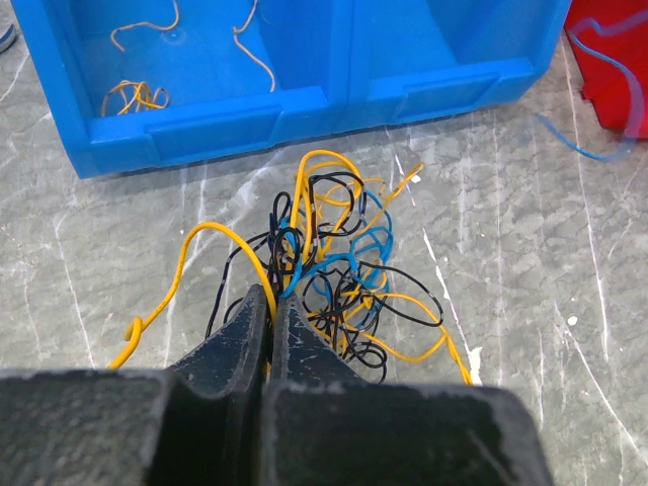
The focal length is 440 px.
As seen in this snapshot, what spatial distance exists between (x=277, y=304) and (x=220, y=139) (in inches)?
5.79

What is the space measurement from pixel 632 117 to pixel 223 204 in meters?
0.32

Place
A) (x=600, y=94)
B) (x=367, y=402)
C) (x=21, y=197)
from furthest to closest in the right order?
(x=600, y=94), (x=21, y=197), (x=367, y=402)

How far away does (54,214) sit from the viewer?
0.24 metres

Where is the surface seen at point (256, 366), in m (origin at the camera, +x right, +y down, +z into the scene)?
(-0.013, 0.023, 0.082)

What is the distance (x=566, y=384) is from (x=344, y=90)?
0.23 m

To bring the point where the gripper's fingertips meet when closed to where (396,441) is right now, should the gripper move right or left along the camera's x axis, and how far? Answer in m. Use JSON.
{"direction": "right", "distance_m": 0.021}

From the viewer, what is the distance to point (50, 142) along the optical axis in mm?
257

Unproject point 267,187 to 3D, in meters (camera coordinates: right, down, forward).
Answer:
(-0.037, -0.036, 0.283)

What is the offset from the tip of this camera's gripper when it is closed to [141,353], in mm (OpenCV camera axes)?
(-83, 41, 80)

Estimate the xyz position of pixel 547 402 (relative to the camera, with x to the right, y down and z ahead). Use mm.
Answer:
(139, 99, 279)

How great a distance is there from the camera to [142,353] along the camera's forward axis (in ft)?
0.75

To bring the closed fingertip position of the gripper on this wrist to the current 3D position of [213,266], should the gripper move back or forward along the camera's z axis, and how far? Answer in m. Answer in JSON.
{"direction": "forward", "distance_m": 0.107}

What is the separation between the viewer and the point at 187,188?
0.882 ft

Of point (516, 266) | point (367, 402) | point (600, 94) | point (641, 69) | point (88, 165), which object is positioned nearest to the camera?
point (367, 402)

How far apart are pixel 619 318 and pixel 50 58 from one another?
37.4 cm

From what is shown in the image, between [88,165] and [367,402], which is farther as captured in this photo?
[88,165]

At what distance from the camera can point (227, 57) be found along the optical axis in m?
0.31

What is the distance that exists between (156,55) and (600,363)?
0.36 m

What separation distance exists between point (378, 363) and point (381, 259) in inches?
2.59

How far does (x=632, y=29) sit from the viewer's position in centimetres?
35.0

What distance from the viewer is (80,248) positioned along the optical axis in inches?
9.43

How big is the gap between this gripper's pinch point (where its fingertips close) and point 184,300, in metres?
0.12

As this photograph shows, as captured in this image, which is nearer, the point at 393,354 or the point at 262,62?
the point at 393,354

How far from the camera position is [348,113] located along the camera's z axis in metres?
0.27

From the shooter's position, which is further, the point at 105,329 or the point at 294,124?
the point at 294,124

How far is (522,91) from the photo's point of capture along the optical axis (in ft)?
1.05
